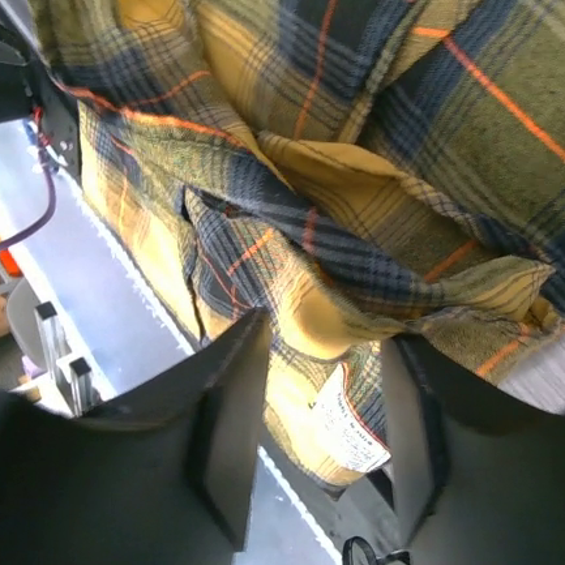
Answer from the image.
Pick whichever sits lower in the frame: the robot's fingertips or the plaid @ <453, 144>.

In the frame, the robot's fingertips appear lower than the plaid @ <453, 144>.

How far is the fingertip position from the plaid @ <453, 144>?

Around 6.7 centimeters to the plaid @ <453, 144>.

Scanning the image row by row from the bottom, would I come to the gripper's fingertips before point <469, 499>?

No.

